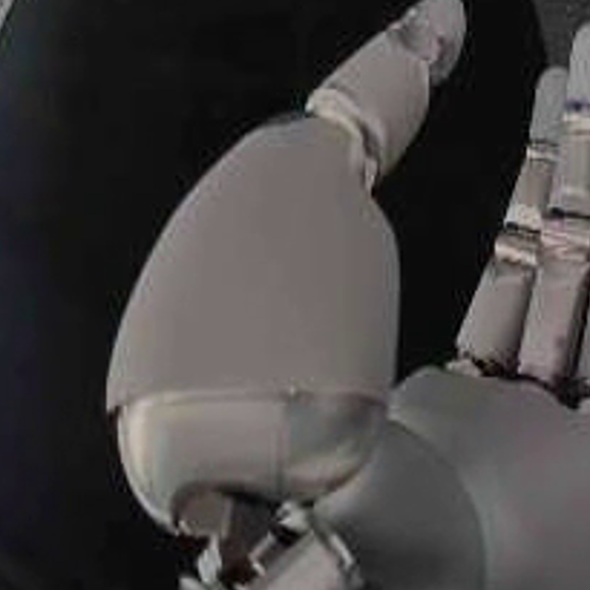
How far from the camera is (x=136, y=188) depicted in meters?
0.811

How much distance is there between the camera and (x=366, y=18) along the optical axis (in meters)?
0.687

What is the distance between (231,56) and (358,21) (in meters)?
0.280

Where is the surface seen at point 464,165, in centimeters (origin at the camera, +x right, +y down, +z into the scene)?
(25.3, -15.2, 54.2)

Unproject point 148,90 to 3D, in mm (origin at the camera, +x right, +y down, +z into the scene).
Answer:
(-357, -344, 858)

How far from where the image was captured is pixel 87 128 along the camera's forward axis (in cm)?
90.7

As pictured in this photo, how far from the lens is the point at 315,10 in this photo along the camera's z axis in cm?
73.2

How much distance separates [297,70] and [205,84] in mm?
212

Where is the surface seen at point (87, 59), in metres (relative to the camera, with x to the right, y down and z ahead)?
(-0.602, -0.453, 0.967)

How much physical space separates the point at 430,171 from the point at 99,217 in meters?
0.688

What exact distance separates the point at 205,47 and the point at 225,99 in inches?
5.66

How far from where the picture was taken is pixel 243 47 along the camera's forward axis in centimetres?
78.0

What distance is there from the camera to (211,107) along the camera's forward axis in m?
0.779

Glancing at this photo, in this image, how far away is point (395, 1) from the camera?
66.9cm

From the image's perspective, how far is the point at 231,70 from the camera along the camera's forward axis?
77.9cm

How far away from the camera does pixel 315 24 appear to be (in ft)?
2.383
